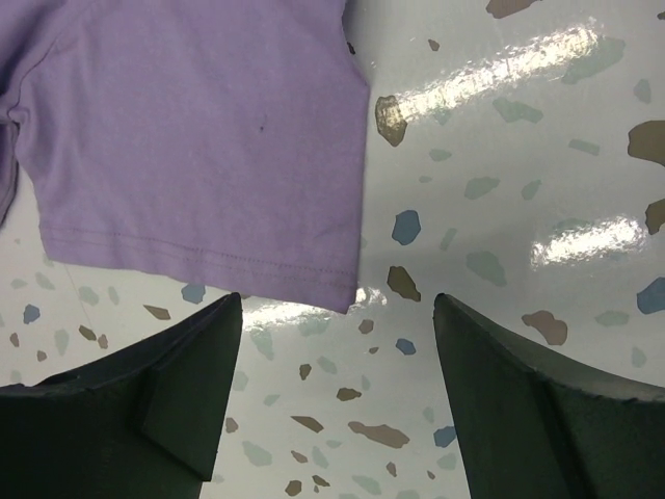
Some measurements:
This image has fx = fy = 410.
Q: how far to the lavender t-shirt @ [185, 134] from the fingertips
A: 0.119 m
